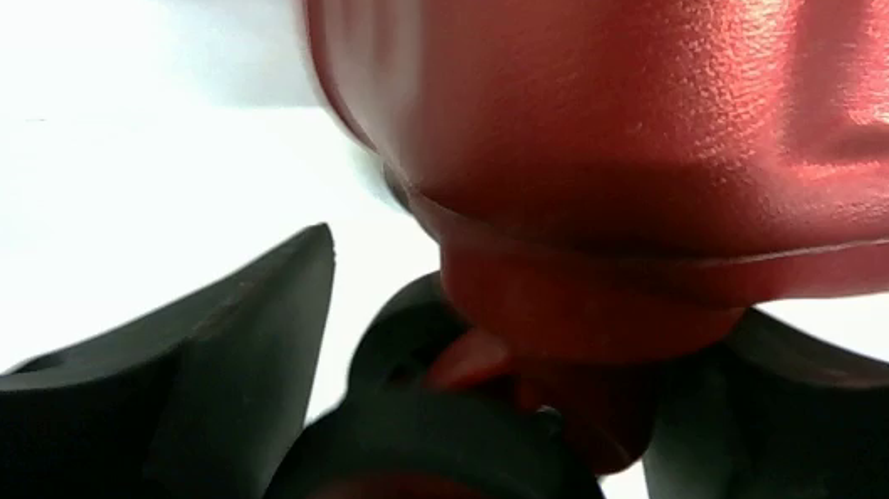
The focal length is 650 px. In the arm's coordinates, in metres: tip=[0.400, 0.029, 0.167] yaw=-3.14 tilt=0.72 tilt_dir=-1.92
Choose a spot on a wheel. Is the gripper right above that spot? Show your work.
Wheel: pixel (427, 462)
Where the gripper would land: (469, 246)
Gap right in the picture ≈ -0.022 m
Gap up in the picture ≈ -0.006 m
Picture right, in the arm's axes = (cos(yaw), sin(yaw)) = (cos(-3.14), sin(-3.14)) = (-1.000, -0.002)
Picture up, in the arm's axes = (-sin(yaw), cos(yaw)) = (0.002, -1.000)
Move = gap right × picture right + gap up × picture up = -0.022 × (-1.000, -0.002) + (-0.006) × (0.002, -1.000) = (0.022, 0.006) m
Goal = tip + move = (0.400, 0.029) + (0.022, 0.006) = (0.422, 0.035) m
Distance to move = √(0.022² + 0.006²) = 0.023 m
Lined up (within 0.02 m)? 0.023 ≥ 0.02, so no
